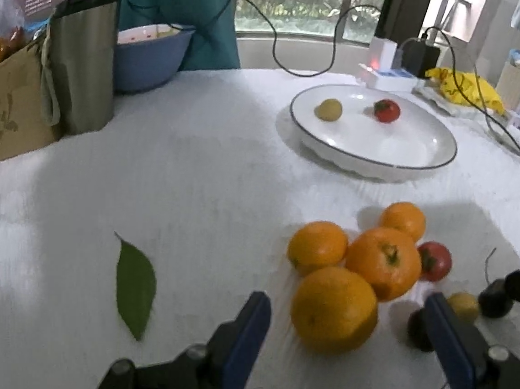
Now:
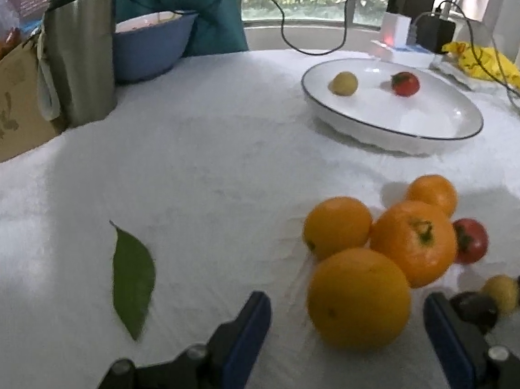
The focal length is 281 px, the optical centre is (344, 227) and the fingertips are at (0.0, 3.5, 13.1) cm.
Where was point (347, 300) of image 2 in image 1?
[325, 310]
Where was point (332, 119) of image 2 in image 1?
[317, 146]
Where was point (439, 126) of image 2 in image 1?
[415, 154]
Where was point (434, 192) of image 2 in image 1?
[404, 219]
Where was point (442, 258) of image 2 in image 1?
[407, 277]
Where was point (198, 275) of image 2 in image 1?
[196, 286]
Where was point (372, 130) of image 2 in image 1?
[352, 159]
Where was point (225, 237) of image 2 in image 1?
[220, 252]
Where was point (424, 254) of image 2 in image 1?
[391, 273]
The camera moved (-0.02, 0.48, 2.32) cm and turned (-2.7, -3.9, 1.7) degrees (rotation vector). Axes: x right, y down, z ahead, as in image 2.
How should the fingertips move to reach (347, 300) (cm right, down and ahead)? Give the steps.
Match in image 1: (325, 310)
Lens distortion: small
With the camera's turn undone = (325, 310) rotated by (2.7, 3.9, -1.7) degrees = (347, 296)
Parallax in y = 296 - 300 = -4 px, too small to triangulate
Depth by eye ≈ 9.6 cm
Right of the camera = (x - centre x) · depth / focal length = (347 - 344) · 9.6 / 281 = 0.1 cm
Down from the camera = (y - centre y) · depth / focal length = (300 - 227) · 9.6 / 281 = 2.5 cm
From the fingertips = (right, down, depth) - fingertips = (0.1, 2.5, 9.6) - (0.0, 3.5, 13.1) = (0.1, -1.0, -3.5) cm
Is that point where the fingertips would close? maybe
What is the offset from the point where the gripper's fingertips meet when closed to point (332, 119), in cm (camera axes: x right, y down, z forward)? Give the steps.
Match in image 1: (317, 146)
Lens distortion: too large to triangulate
Depth by eye ≈ 20.0 cm
Right of the camera ≈ -0.9 cm
Down from the camera ≈ -8.2 cm
From the fingertips = (right, down, depth) - fingertips = (-0.9, -8.2, 20.0) - (0.0, 3.5, 13.1) = (-0.9, -11.7, 6.9) cm
Is that point where the fingertips would close? no
